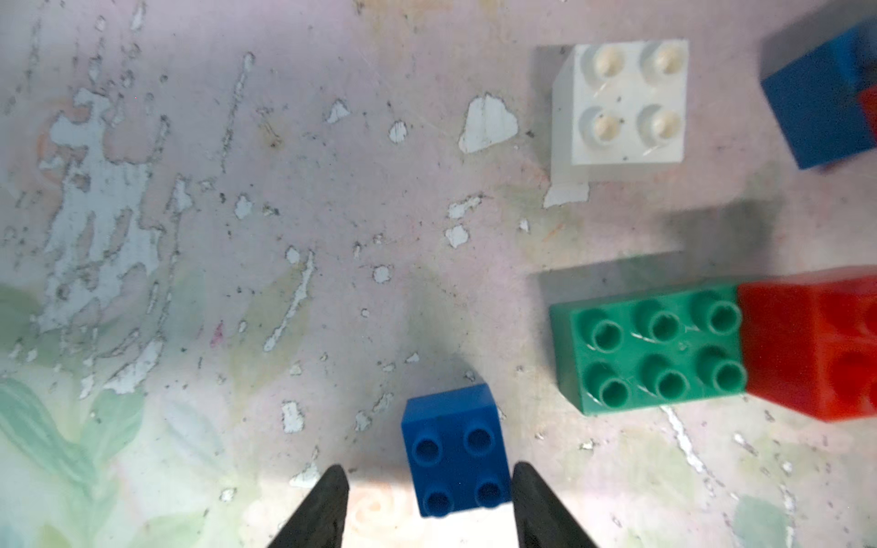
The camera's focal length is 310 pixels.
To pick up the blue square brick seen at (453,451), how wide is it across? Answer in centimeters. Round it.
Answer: Just about 3 cm.
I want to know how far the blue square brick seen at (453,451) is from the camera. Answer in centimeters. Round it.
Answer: Close to 9 cm.
